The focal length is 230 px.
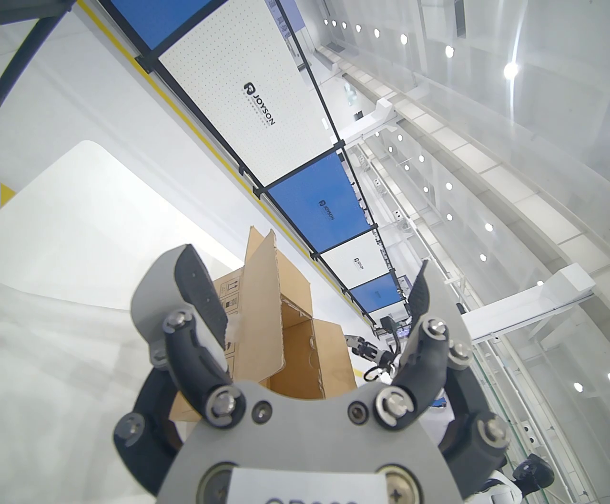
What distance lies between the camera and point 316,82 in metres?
2.041

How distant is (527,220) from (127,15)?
25.445 ft

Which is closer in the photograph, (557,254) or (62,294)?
(62,294)

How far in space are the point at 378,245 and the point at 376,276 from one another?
0.892 meters

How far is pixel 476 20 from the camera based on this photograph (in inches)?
167.33

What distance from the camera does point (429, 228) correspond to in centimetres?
783.0

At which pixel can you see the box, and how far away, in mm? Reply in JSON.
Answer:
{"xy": [291, 333], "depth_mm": 656}

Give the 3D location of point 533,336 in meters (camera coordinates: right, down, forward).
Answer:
(6.873, 2.605, 6.529)

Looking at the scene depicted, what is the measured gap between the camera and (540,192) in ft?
17.087

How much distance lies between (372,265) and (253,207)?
2.548m

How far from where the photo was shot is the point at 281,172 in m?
2.611

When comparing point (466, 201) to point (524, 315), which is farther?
point (466, 201)

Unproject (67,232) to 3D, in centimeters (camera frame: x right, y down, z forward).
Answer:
(-38.4, -3.2, 33.6)

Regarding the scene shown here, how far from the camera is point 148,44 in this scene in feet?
5.343

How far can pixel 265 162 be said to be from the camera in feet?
8.163

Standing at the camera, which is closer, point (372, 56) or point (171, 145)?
point (171, 145)

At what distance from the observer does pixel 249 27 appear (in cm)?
165.6

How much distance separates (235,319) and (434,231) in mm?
8654
